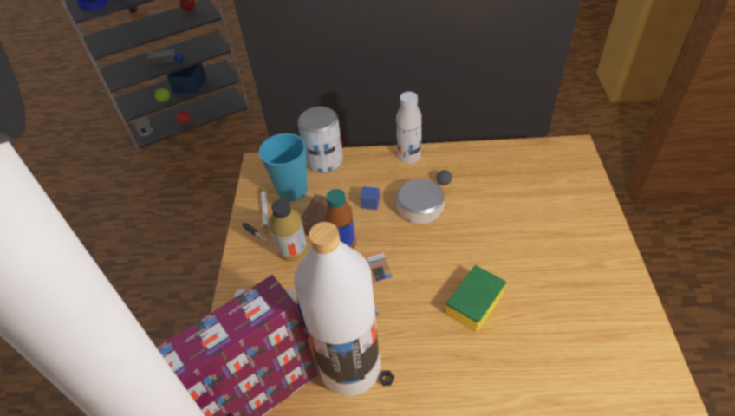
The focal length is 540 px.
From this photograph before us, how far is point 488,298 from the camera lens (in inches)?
32.01

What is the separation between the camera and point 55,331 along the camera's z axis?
0.297 meters

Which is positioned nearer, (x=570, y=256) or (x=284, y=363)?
(x=284, y=363)

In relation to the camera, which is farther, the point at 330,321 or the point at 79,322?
the point at 330,321

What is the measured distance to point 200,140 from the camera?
2447 mm

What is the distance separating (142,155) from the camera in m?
2.406

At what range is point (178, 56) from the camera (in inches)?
89.41

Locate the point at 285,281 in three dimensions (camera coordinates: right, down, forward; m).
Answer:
(-0.136, 0.121, 0.898)

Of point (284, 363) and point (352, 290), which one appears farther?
point (284, 363)

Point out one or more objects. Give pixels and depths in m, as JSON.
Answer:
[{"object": "pencil", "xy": [264, 209], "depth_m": 0.995}, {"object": "block", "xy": [370, 198], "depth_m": 0.969}, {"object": "bottle", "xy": [339, 312], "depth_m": 0.593}, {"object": "box", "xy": [243, 354], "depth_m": 0.631}]

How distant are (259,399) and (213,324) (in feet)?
0.498

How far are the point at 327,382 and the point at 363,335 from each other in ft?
0.473

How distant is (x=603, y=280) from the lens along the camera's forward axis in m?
0.860

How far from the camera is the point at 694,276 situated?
1816 mm

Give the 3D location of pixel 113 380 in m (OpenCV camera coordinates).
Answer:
(-0.161, 0.109, 0.344)

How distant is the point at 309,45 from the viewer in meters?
1.206

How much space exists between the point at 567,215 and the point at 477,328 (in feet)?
0.954

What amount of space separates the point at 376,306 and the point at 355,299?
27.0cm
